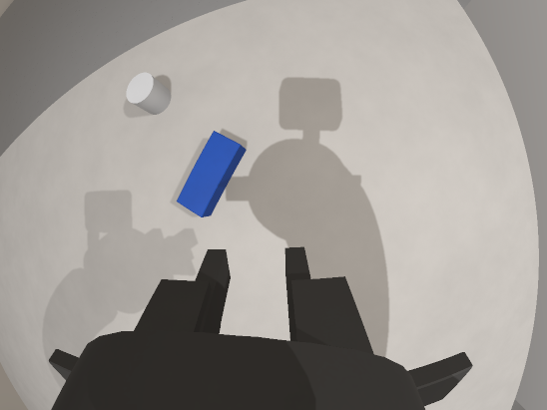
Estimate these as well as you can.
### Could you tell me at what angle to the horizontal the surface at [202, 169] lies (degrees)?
0°

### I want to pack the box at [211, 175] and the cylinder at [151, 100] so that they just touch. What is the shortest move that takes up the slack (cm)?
8.1 centimeters

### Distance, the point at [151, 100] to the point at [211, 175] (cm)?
10.7 centimeters

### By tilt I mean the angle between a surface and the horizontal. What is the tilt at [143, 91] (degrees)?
1°

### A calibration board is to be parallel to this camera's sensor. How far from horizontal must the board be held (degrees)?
6°

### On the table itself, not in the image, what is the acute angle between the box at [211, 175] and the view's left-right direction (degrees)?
61°

